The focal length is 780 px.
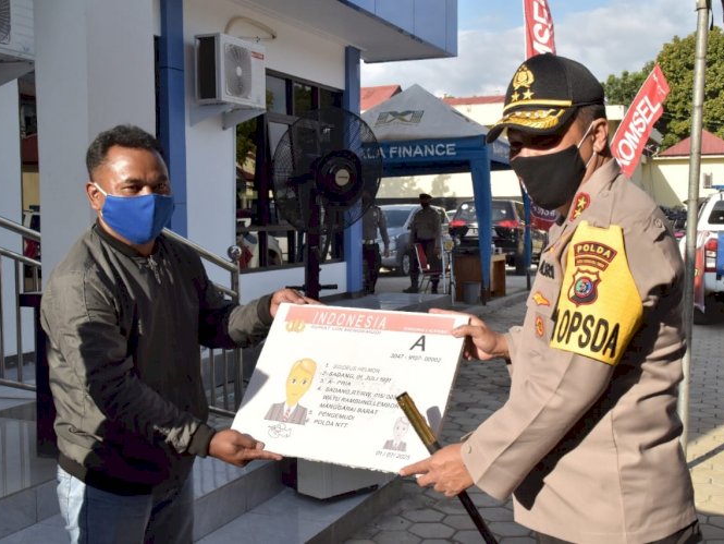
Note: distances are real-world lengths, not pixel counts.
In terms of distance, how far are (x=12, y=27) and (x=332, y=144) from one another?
102 inches

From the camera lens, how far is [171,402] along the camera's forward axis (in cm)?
227

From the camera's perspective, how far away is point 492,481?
1.92 metres

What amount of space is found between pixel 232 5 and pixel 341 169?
4561 millimetres

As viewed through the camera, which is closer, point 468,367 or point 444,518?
point 444,518

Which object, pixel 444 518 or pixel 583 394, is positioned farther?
pixel 444 518

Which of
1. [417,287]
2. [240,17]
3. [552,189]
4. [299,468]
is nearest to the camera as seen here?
[552,189]

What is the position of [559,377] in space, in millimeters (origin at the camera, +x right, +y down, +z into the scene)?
(455, 244, 1804)

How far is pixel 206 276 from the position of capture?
278cm

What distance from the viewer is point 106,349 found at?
83.1 inches

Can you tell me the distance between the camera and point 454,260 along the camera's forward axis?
1326 cm

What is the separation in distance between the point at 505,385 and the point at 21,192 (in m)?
5.04

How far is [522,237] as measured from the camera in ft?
61.5

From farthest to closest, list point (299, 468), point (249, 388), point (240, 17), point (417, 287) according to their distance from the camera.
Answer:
point (417, 287)
point (240, 17)
point (299, 468)
point (249, 388)

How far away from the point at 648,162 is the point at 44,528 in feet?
145

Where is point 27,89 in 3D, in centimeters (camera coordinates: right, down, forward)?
(-323, -176, 757)

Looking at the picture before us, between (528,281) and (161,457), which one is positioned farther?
(528,281)

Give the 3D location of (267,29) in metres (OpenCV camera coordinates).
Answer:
(-1.18, -3.00, 9.71)

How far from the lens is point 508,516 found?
186 inches

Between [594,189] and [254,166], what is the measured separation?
27.7ft

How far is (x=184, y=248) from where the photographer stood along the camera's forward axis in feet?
8.78

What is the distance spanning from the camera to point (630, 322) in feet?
5.71

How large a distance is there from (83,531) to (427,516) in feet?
9.51
